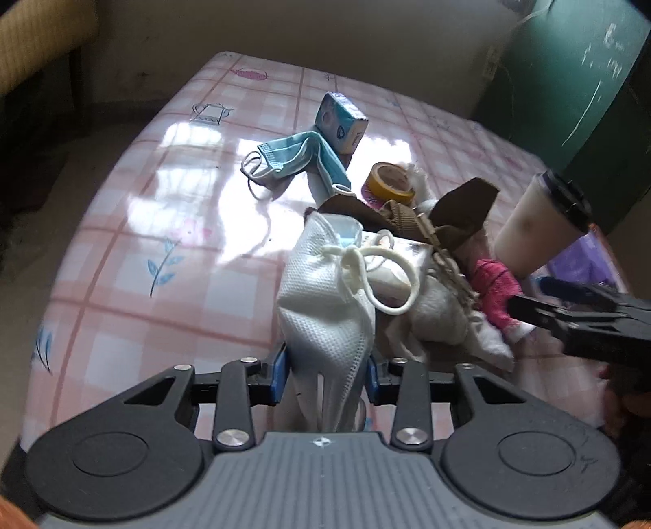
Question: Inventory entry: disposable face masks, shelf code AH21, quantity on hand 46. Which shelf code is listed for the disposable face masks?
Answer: The shelf code listed is AH21.

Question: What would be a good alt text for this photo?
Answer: A gripper holds a white face mask above a cluttered table with a pink checked tablecloth.

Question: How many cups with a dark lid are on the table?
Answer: Just one

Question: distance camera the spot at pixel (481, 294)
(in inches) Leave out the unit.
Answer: 9.2

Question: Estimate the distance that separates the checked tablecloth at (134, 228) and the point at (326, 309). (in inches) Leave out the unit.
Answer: 7.0

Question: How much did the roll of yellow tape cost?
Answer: I can't tell what the tape cost, because the photo shows no price for it.

